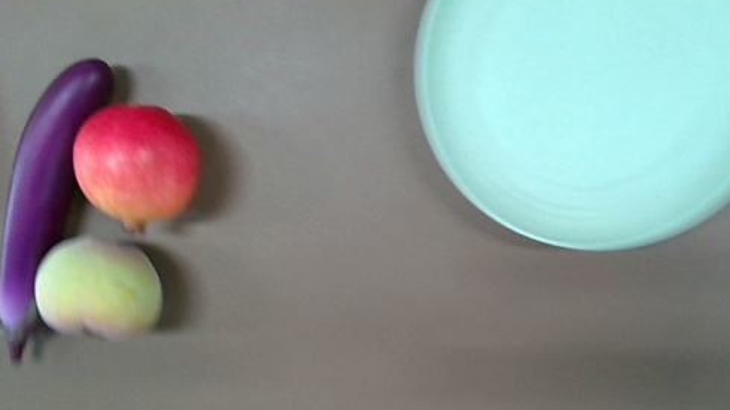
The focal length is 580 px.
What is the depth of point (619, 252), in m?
0.40
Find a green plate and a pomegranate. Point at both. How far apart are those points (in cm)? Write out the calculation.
Green plate: pixel (610, 73), depth ≈ 37.3 cm
Pomegranate: pixel (137, 163), depth ≈ 36.1 cm
Offset across the image ≈ 30.7 cm
Depth offset = 37.3 − 36.1 = 1.2 cm
Total distance = √(offset across the image² + depth offset²) = √(30.7² + 1.2²) = 30.7 cm
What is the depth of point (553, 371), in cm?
41.9
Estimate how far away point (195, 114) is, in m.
0.42
